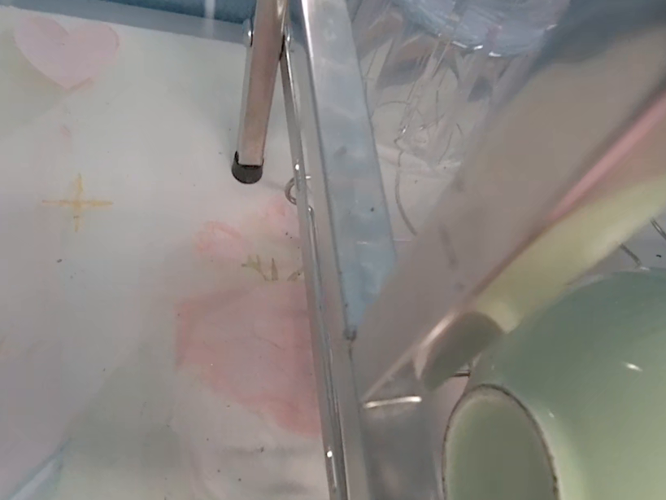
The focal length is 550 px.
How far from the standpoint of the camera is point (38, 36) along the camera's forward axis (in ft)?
1.004

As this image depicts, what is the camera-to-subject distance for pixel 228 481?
0.219 m

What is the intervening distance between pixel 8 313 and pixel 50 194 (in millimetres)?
59

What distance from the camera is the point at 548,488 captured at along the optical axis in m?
0.112

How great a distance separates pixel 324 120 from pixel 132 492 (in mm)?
167

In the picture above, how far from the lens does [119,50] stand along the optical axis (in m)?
0.315

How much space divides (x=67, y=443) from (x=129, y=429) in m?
0.023

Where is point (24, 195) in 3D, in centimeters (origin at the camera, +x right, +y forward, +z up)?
(-14.6, 26.0, 2.3)

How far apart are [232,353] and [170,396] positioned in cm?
3.2

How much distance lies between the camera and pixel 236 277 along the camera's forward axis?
265mm

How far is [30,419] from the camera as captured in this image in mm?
213

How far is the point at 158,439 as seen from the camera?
0.221m

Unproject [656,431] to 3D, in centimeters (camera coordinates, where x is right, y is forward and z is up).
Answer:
(6.5, 10.8, -3.4)

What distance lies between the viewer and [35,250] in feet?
0.813

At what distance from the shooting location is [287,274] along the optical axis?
0.272m

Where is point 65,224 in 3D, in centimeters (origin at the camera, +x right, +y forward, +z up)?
(-12.6, 25.8, 1.0)
